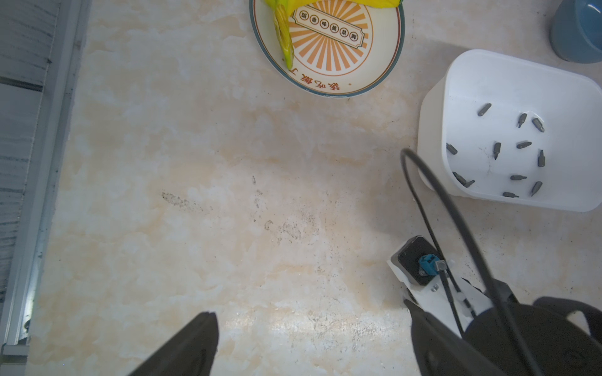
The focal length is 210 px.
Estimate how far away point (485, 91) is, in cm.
29.8
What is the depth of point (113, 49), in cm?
24.5
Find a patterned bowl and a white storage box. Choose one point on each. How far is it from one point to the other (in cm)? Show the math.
Patterned bowl: at (348, 37), depth ~ 28.4 cm
White storage box: at (521, 86), depth ~ 28.6 cm
Offset in the image plane ~ 24.4 cm
Depth offset = 28.6 - 28.4 = 0.2 cm
Straight-line distance = sqrt(offset in the image plane**2 + depth offset**2) = sqrt(24.4**2 + 0.2**2) = 24.4 cm
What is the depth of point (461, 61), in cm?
24.5
